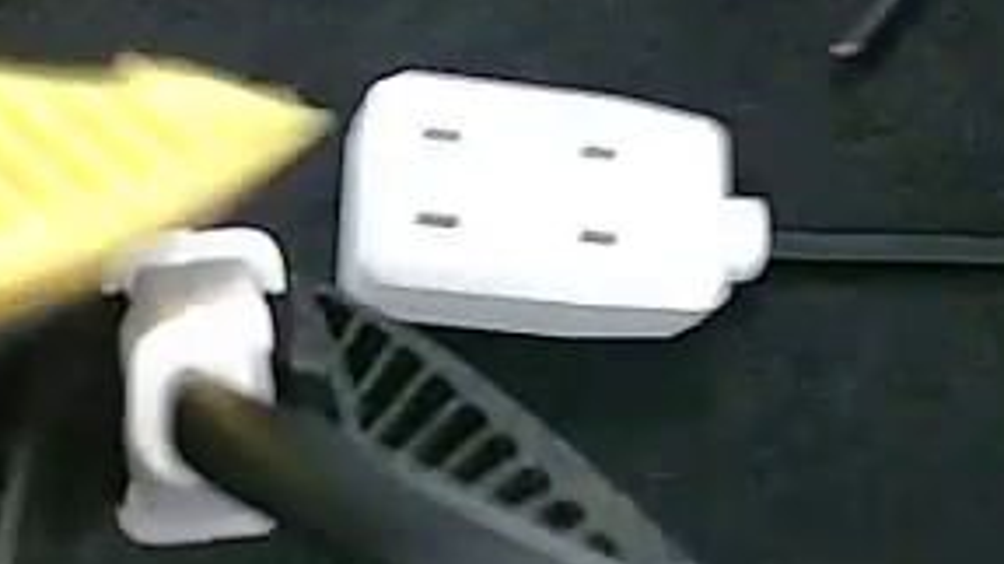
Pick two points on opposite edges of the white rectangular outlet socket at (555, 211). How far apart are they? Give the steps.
Physical size: about 3.3 cm
Opposite edges: (543, 333), (568, 89)
Size in the image = sqrt((568 - 543)^2 + (333 - 89)^2) = 245 px
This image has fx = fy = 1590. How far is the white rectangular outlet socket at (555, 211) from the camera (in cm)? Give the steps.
Depth = focal length * physical size / size in the image = 1590 * 3.3 / 245 = 21.4 cm
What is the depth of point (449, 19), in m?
0.241
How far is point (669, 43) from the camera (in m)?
0.238
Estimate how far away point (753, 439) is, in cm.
21.5
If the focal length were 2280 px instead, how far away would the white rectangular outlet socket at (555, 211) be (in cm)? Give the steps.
Depth = focal length * physical size / size in the image = 2280 * 3.3 / 245 = 30.7 cm
